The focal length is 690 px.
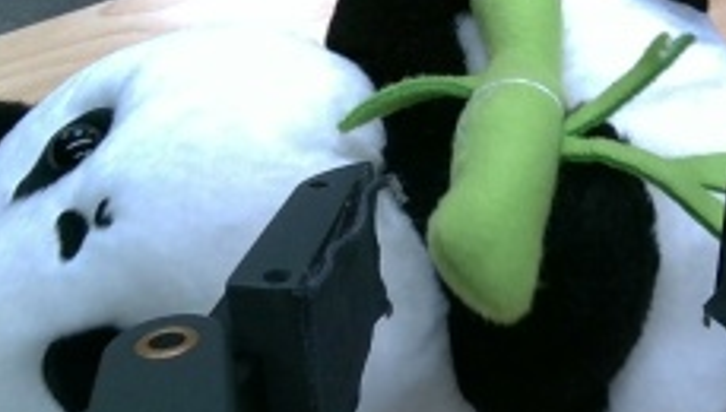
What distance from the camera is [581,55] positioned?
140mm

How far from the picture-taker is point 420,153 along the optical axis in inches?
5.78

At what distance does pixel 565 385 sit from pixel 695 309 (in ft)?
0.096

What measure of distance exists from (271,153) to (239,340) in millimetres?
63

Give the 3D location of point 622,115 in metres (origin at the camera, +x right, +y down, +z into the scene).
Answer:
(0.052, -0.018, 0.132)

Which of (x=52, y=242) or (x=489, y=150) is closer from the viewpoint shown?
(x=489, y=150)

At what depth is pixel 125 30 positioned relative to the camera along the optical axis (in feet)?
1.015

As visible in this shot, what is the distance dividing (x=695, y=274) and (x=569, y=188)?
31 mm

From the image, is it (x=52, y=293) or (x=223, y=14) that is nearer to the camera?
(x=52, y=293)

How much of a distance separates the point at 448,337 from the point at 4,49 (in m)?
0.250

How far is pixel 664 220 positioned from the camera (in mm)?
122

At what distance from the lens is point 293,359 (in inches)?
2.95

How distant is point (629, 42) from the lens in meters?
0.141

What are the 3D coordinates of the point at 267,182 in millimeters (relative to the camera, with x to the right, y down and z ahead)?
(-17, -4, 131)

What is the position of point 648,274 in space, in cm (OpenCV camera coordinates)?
(5.3, 1.3, 12.2)

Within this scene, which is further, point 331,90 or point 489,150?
point 331,90

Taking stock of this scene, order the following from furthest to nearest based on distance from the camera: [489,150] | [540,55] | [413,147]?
[413,147] > [540,55] > [489,150]

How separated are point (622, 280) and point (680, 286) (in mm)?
13

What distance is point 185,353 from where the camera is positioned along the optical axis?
71 millimetres

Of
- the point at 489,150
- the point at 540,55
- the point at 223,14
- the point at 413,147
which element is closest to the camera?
the point at 489,150

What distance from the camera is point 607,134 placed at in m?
0.128

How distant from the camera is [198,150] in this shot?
134 millimetres

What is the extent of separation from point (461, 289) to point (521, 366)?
4.1cm
